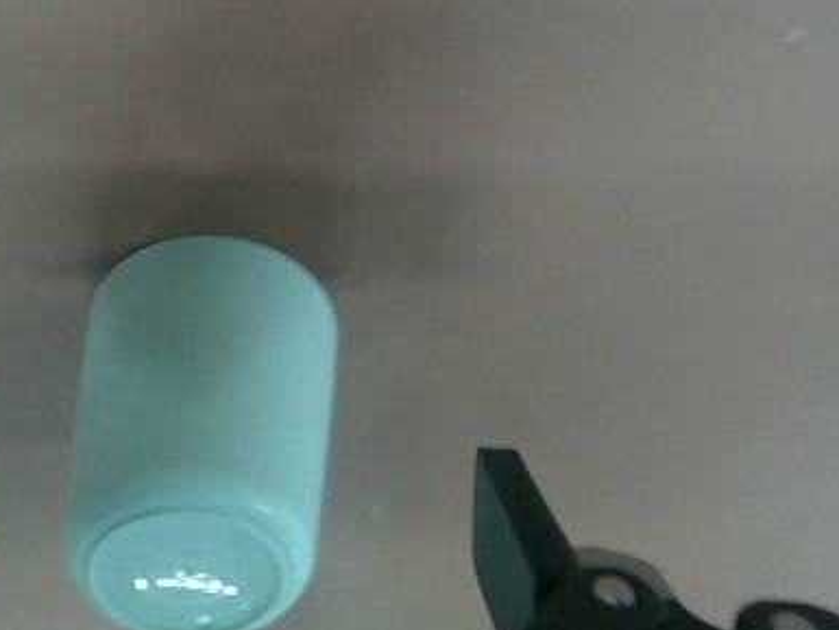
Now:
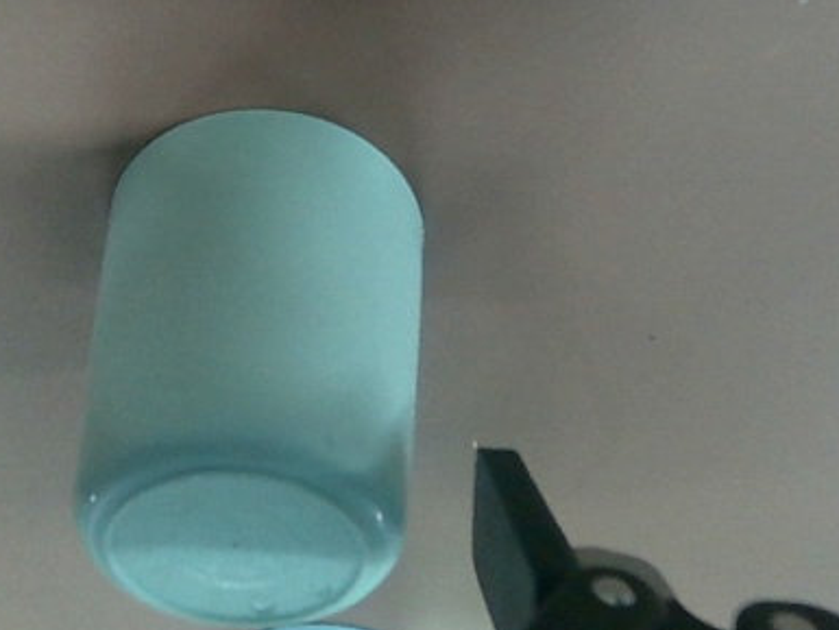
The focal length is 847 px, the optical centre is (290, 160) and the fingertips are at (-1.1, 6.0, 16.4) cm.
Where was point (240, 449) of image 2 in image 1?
[196, 494]
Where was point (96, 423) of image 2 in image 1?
[85, 470]
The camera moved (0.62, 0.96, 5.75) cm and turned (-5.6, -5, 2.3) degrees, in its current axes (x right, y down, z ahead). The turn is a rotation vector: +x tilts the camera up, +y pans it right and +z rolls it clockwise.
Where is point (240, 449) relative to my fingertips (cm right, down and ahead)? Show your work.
Match in image 1: (196, 494)
Lens distortion: small
With the camera's turn undone = (196, 494) rotated by (5.6, 5, -2.3) degrees = (283, 402)
Parallax in y = 402 - 449 = -47 px
Pixels from centre = 402 - 160 = 242 px
Depth = (focal length * move down - pixels from centre * move ahead) / parallax = (847 * 0.96 - 242 * 5.75) / (-47) = (813.12 - 1391.5) / (-47) = -578.38 / (-47) = 12.3 cm
Right of the camera = (x - centre x) * depth / focal length = (240 - 290) * 12.3 / 847 = -0.7 cm
Down from the camera = (y - centre y) * depth / focal length = (449 - 160) * 12.3 / 847 = 4.2 cm
From the fingertips = (right, down, depth) - fingertips = (-0.7, 4.2, 12.3) - (-1.1, 6.0, 16.4) = (0.4, -1.8, -4.1) cm
Is that point where the fingertips would close? no
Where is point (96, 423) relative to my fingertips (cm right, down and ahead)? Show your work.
Match in image 1: (85, 470)
Lens distortion: small
With the camera's turn undone = (85, 470) rotated by (5.6, 5, -2.3) degrees = (177, 381)
Parallax in x = 177 - 96 = 81 px
Pixels from centre = 177 - 290 = -113 px
Depth = (focal length * move right - pixels from centre * move ahead) / parallax = (847 * 0.62 - (-113) * 5.75) / 81 = (525.14 - (-649.75)) / 81 = 1174.89 / 81 = 14.5 cm
Right of the camera = (x - centre x) * depth / focal length = (96 - 290) * 14.5 / 847 = -3.3 cm
Down from the camera = (y - centre y) * depth / focal length = (423 - 160) * 14.5 / 847 = 4.5 cm
From the fingertips = (right, down, depth) - fingertips = (-3.3, 4.5, 14.5) - (-1.1, 6.0, 16.4) = (-2.2, -1.5, -1.9) cm
Is that point where the fingertips would close? maybe
